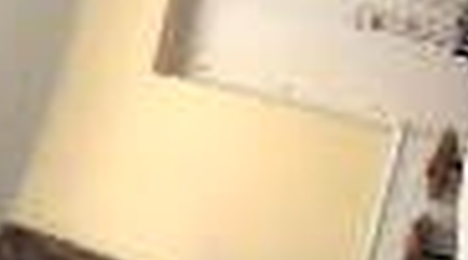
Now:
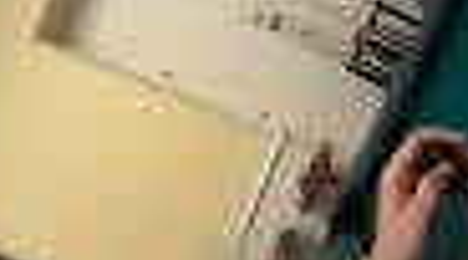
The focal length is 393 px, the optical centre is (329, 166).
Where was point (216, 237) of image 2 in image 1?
[351, 233]
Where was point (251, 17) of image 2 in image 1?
[354, 20]
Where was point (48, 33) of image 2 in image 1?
[162, 64]
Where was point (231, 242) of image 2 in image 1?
[367, 236]
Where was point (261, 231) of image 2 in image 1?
[394, 223]
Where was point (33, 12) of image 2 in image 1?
[144, 48]
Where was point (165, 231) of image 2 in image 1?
[302, 233]
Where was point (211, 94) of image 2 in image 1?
[327, 98]
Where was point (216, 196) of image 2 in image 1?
[347, 194]
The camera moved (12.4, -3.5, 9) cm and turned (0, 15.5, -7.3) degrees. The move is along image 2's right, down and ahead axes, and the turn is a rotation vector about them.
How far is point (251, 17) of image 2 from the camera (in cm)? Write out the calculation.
Match in image 1: (354, 20)
Lens distortion: too large to triangulate
Estimated depth ≈ 266.1 cm
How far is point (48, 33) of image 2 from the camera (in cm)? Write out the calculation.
Match in image 1: (162, 64)
Lens distortion: too large to triangulate
Estimated depth ≈ 239.7 cm
